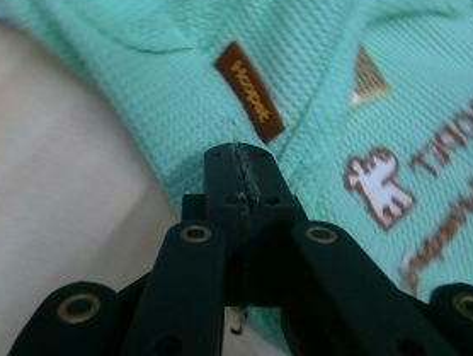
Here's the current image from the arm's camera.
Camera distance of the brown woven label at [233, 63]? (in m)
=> 0.102 m.
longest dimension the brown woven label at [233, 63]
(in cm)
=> 2.7 cm.
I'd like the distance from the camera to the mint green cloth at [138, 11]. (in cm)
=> 10.7 cm.
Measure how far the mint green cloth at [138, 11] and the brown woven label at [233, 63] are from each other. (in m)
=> 0.032 m.
